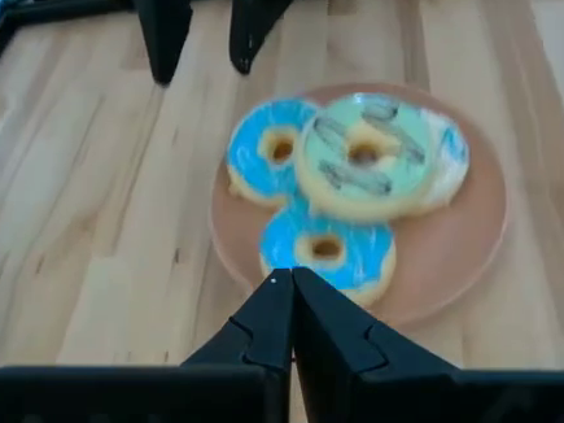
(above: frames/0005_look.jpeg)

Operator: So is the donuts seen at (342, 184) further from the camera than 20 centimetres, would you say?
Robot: Yep.
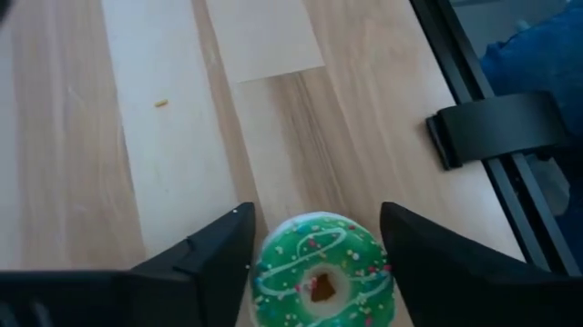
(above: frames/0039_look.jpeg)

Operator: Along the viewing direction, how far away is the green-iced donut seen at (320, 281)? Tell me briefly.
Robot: Approximately 9.5 centimetres.
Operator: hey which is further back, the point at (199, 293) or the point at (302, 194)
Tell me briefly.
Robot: It's the point at (302, 194).
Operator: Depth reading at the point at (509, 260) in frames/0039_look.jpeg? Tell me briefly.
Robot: 6.4 centimetres from the camera.
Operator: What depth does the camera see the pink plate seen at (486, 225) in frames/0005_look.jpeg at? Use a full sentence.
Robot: The camera is 26.9 centimetres from the pink plate seen at (486, 225) in frames/0005_look.jpeg.
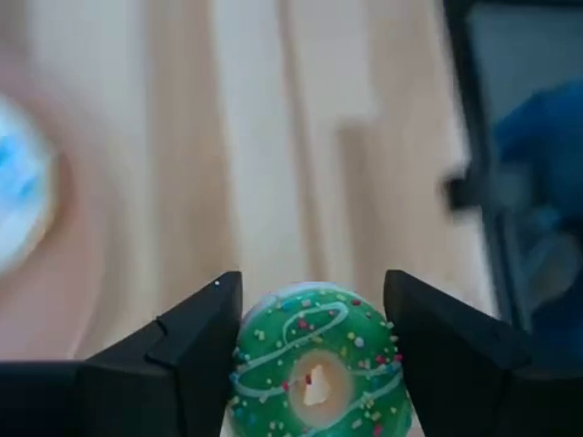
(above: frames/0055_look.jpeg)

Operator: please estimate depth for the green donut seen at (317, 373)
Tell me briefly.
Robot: The green donut seen at (317, 373) sits about 8.7 centimetres away.
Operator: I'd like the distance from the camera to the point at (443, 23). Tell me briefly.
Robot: Roughly 24.3 centimetres from the viewpoint.
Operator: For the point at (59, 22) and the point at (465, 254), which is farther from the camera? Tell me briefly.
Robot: The point at (465, 254).
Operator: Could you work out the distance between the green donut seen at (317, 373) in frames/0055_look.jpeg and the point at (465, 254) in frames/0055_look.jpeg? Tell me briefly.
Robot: Close to 16.2 centimetres.
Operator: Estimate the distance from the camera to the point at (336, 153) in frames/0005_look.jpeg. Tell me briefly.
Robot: I'd say 24.4 centimetres.
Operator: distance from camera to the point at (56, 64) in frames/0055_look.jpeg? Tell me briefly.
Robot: Depth: 18.3 centimetres.
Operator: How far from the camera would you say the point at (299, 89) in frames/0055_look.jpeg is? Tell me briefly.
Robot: Maybe 21.2 centimetres.
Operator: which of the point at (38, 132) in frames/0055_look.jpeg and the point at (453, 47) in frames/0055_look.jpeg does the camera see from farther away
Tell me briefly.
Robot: I'd go with the point at (453, 47) in frames/0055_look.jpeg.
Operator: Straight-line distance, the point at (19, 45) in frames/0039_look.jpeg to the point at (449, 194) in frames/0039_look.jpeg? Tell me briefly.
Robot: They're about 15.1 centimetres apart.
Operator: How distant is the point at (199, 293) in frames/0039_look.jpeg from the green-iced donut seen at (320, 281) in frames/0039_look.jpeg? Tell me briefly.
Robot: They're about 4.7 centimetres apart.
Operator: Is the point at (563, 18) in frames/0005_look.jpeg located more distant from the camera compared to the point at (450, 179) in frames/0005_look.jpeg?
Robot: Yep.
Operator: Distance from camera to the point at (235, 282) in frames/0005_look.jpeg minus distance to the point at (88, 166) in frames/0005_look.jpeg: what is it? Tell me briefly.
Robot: Looks like -8.2 centimetres.
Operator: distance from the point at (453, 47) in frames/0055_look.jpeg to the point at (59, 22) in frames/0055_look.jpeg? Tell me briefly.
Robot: roughly 21.8 centimetres
